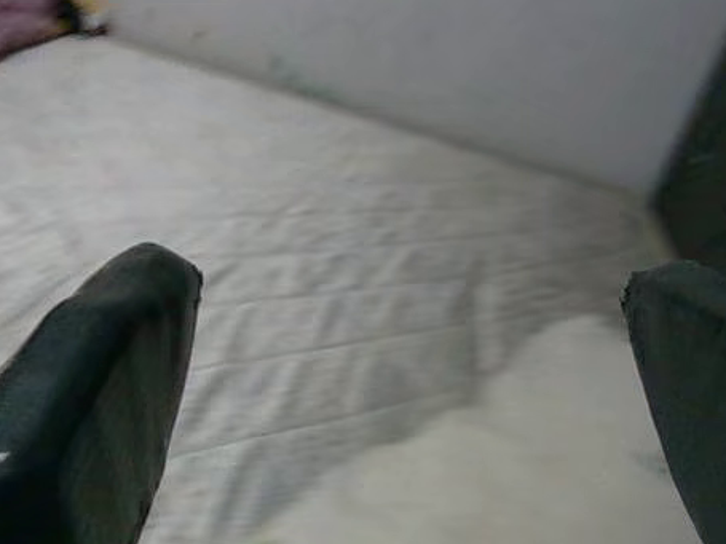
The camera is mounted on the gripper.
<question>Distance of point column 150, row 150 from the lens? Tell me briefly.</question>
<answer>The estimated depth of point column 150, row 150 from the camera is 39.8 inches.</answer>
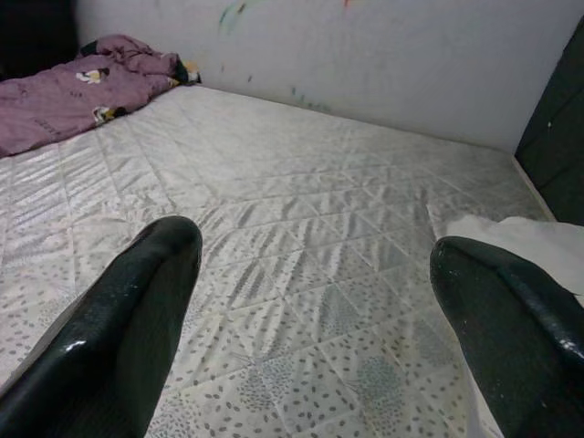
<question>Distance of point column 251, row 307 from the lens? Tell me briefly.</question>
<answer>The estimated depth of point column 251, row 307 from the camera is 22.0 inches.</answer>
